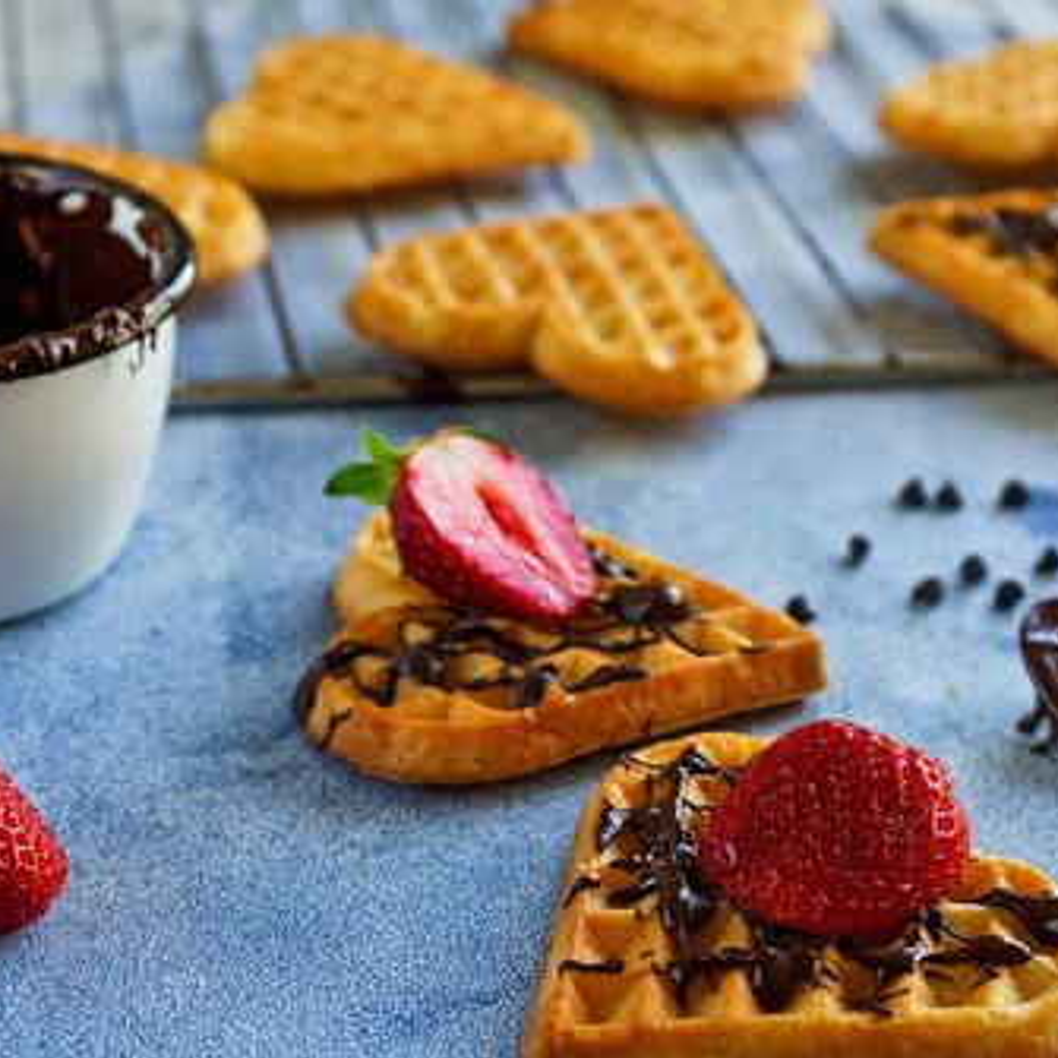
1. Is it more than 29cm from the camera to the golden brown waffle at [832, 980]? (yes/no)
Yes.
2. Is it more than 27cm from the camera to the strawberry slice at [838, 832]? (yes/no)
Yes.
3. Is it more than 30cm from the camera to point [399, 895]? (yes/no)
Yes.
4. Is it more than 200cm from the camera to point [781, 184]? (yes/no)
No.
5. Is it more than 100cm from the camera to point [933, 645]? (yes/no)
No.
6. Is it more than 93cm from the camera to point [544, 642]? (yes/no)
No.
